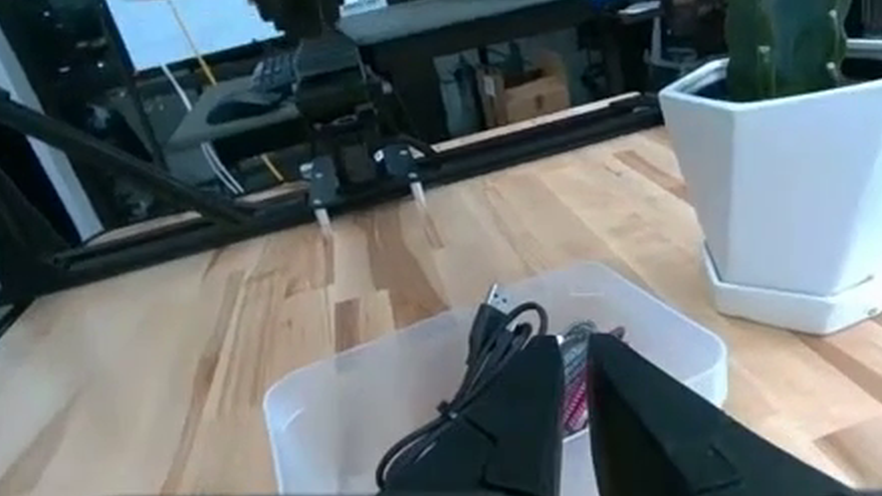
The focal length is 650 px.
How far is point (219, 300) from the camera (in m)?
0.59
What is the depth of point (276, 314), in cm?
54.5
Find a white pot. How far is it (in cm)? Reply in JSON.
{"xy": [800, 165], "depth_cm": 33.8}
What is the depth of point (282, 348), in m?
0.49
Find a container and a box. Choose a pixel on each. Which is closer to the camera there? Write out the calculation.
Container: at (358, 398), depth ≈ 33.9 cm
Box: at (519, 99), depth ≈ 346.0 cm
Comparison: 33.9 < 346.0
Closer: container
